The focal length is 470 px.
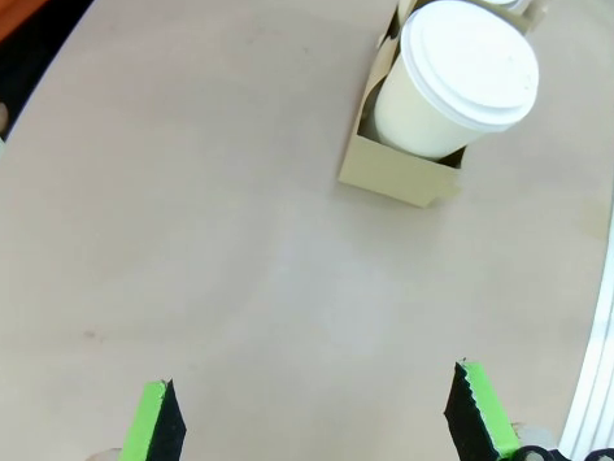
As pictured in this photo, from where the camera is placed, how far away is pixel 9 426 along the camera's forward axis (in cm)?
33.7

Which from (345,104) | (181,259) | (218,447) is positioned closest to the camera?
(218,447)

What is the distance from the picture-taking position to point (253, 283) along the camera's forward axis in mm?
388

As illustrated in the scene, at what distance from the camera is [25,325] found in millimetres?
362

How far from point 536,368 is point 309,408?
0.213m

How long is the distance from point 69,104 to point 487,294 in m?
0.439

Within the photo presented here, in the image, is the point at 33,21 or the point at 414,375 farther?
the point at 33,21

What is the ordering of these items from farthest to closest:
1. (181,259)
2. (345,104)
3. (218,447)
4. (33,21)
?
(33,21) → (345,104) → (181,259) → (218,447)

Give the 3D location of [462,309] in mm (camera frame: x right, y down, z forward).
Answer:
(138, 68, 395)

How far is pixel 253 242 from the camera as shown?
396mm

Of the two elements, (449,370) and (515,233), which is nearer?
(449,370)

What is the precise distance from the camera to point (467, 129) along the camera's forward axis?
272 millimetres

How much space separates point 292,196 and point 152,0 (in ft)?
0.908

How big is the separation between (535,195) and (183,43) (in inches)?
15.06

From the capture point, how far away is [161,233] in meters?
0.393

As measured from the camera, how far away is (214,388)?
363mm

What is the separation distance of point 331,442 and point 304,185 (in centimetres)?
22.1

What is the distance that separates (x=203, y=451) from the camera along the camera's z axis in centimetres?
34.8

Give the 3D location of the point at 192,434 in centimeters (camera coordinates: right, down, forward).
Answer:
(-9.3, 16.6, 35.2)

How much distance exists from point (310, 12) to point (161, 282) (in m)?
0.314

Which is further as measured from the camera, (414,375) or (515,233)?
(515,233)

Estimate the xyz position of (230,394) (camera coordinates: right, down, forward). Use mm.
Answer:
(-62, 132, 363)

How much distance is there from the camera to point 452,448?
1.189ft
